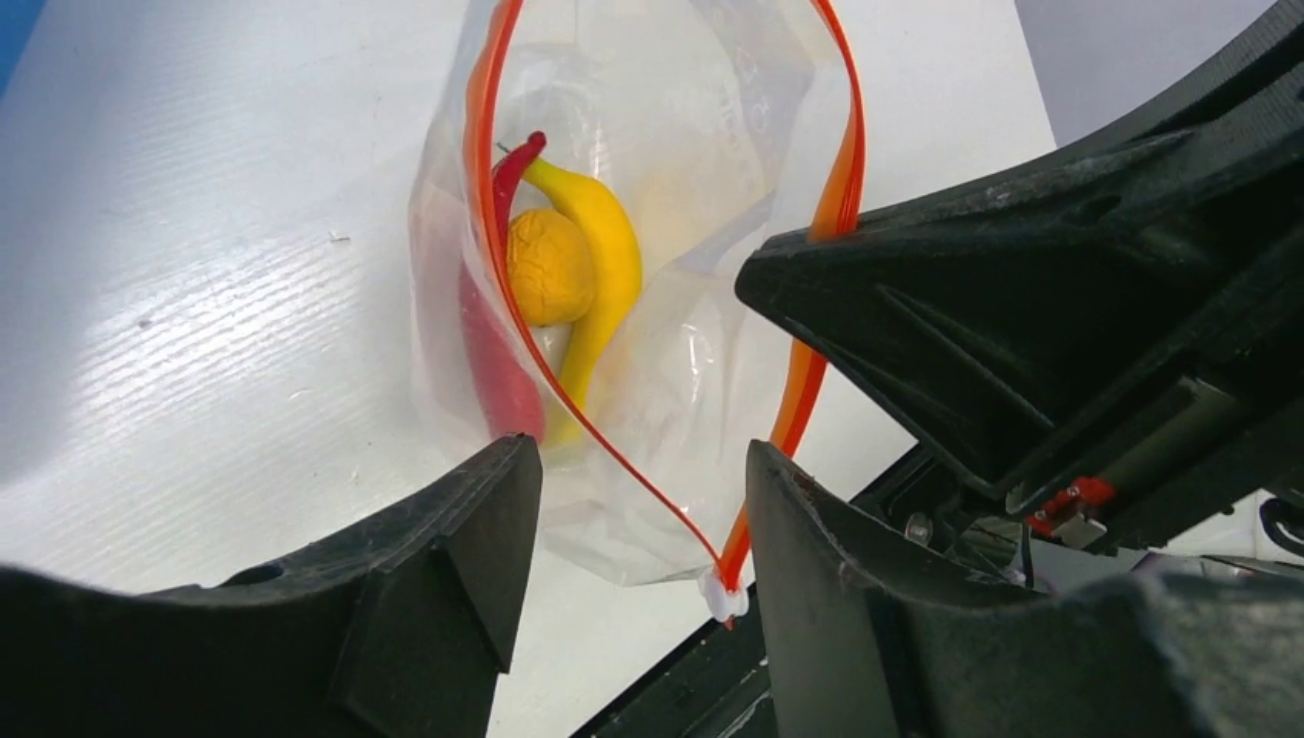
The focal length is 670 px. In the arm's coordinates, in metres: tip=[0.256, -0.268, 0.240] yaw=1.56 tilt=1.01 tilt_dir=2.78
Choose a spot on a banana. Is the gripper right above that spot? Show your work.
Banana: at (582, 199)
Spot straight below the gripper: (446, 420)
Gap right in the picture ~ 0.061 m
Gap up in the picture ~ 0.119 m
Picture right, in the arm's axes = (cos(yaw), sin(yaw)) = (cos(1.56), sin(1.56)) = (0.011, 1.000)
Picture up, in the arm's axes = (-sin(yaw), cos(yaw)) = (-1.000, 0.011)
Move = gap right * picture right + gap up * picture up = 0.061 * (0.011, 1.000) + 0.119 * (-1.000, 0.011) = (-0.118, 0.062) m
Target = tip + move = (0.256, -0.268) + (-0.118, 0.062) = (0.138, -0.206) m
Distance to move = sqrt((-0.118)**2 + 0.062**2) = 0.133 m
Lined up (within 0.02 m)? 0.133 >= 0.02, so no
